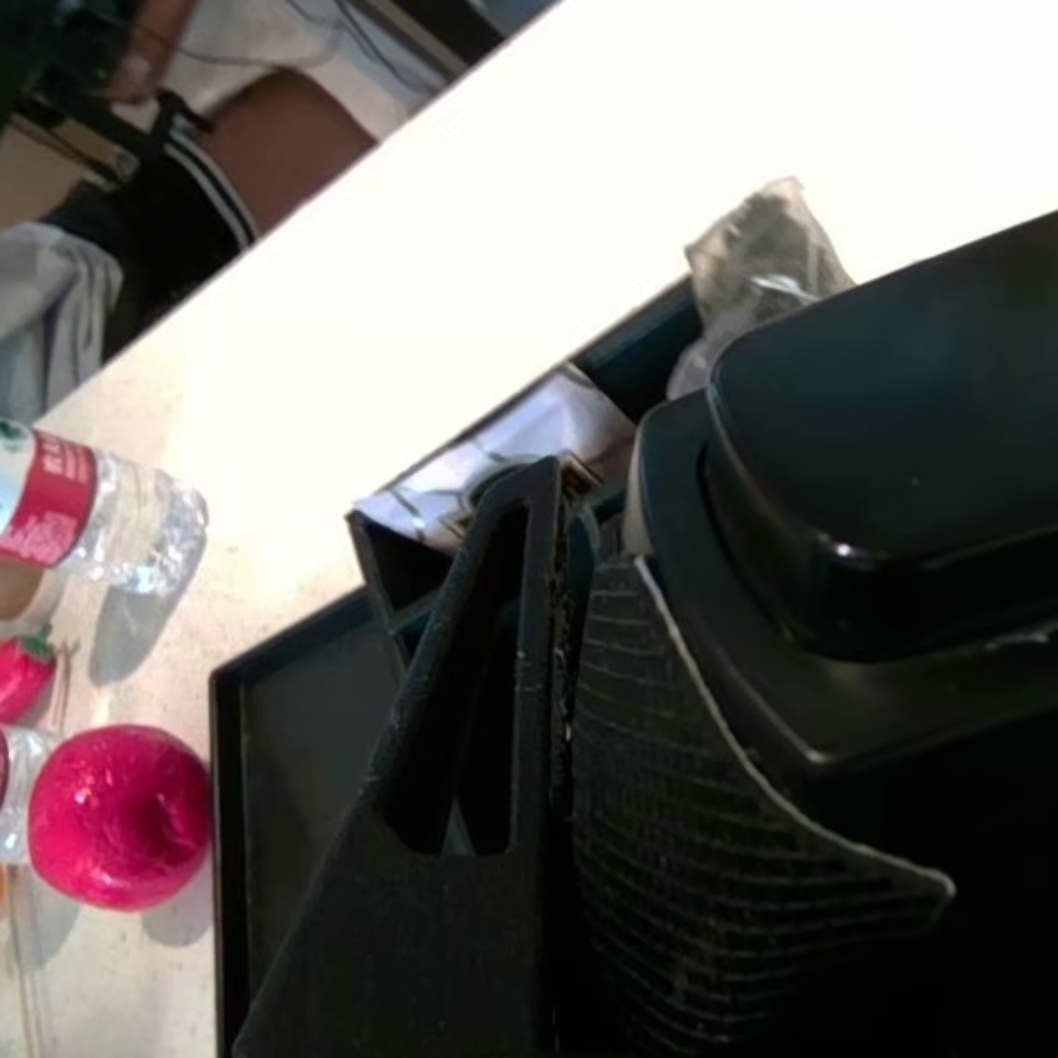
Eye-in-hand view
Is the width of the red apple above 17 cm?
no
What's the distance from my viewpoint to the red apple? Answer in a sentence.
It's about 46.8 cm away.
